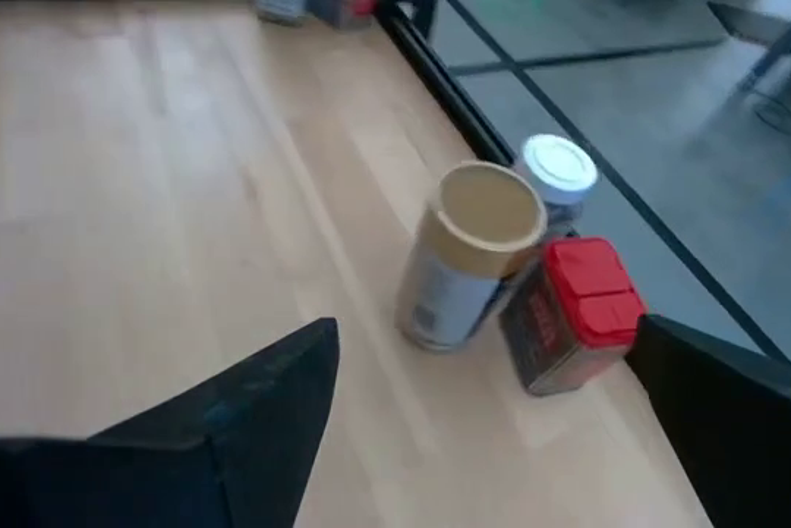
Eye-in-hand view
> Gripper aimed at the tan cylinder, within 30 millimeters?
yes
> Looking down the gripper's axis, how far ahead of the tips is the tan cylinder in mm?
131
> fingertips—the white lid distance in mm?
191
